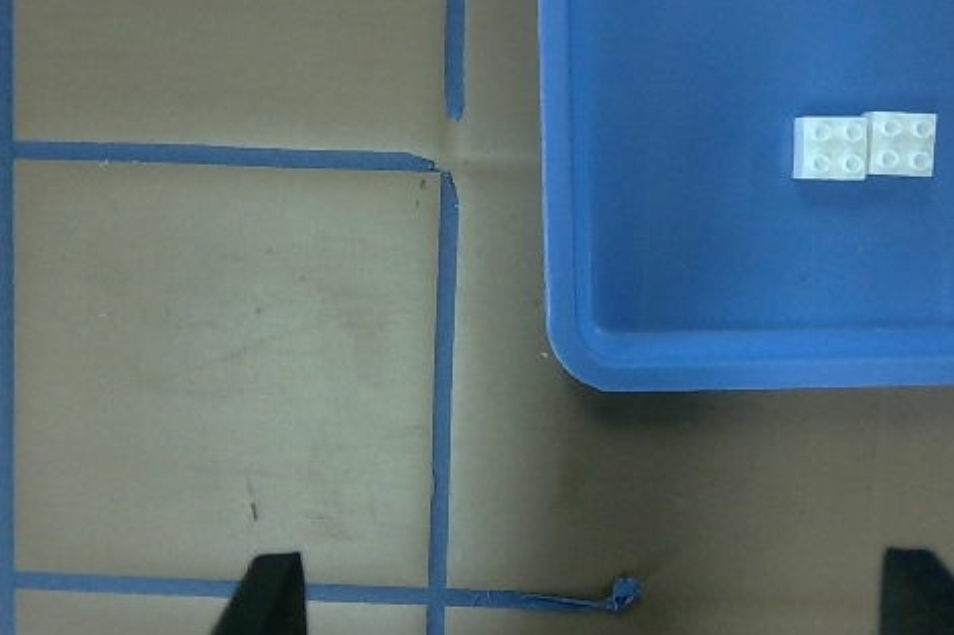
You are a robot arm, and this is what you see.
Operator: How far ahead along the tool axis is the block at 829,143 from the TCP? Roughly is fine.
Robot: 325 millimetres
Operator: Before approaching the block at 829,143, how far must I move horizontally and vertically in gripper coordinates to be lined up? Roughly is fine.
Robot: 142 millimetres right, 64 millimetres up
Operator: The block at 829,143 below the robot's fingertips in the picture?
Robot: no
